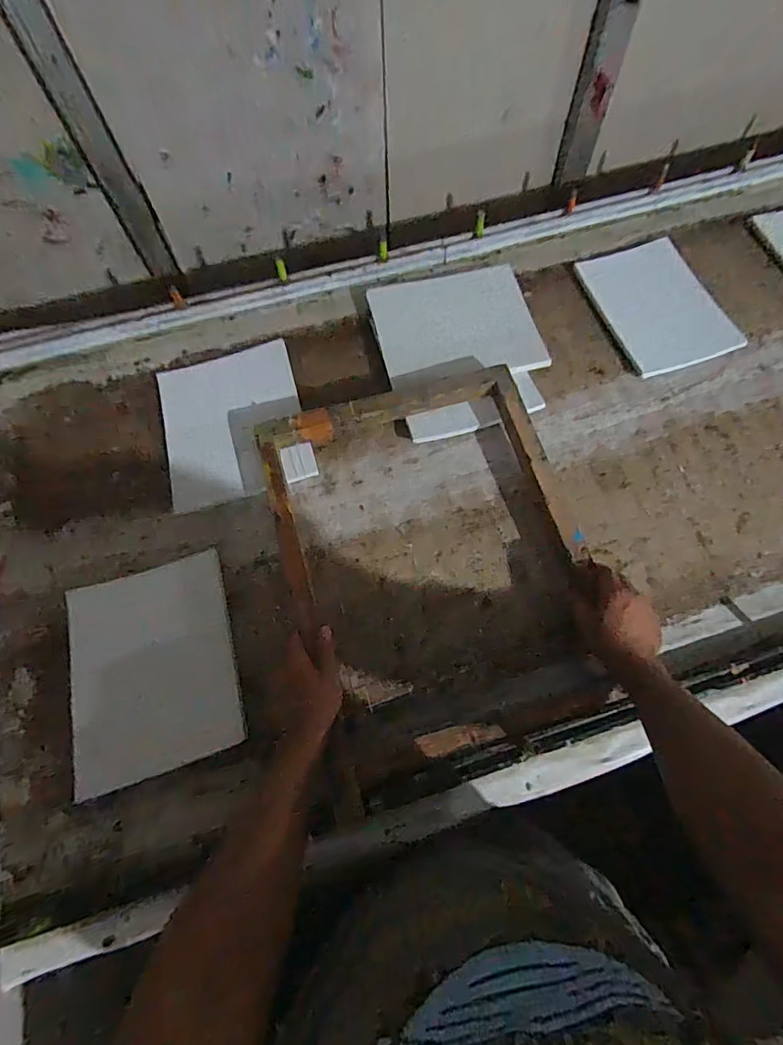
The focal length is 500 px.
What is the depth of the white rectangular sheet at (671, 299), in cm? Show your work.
Opposite edges: (574, 266), (746, 344)
True size: about 33.6 cm
Size in the image = sqrt((746 - 574)^2 + (344 - 266)^2) = 189 px
Depth = focal length * true size / size in the image = 500 * 33.6 / 189 = 88.9 cm
